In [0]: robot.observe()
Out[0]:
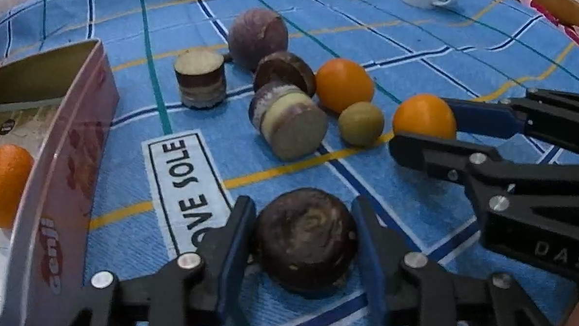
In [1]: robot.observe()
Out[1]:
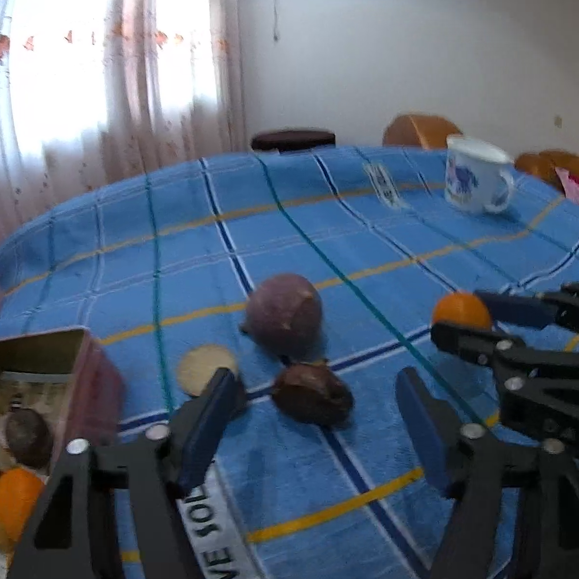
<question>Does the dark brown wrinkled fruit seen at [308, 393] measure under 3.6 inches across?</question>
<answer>Yes.</answer>
